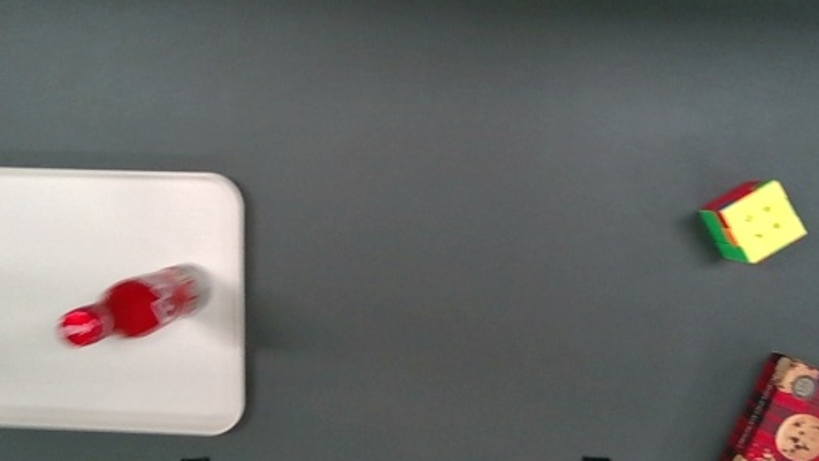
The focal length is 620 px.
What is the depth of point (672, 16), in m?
0.594
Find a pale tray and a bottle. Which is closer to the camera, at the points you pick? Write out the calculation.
Pale tray: at (10, 248), depth ≈ 63.6 cm
Bottle: at (139, 304), depth ≈ 49.5 cm
Comparison: 49.5 < 63.6
Answer: bottle
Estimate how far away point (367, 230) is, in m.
0.625
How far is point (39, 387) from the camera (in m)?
0.652
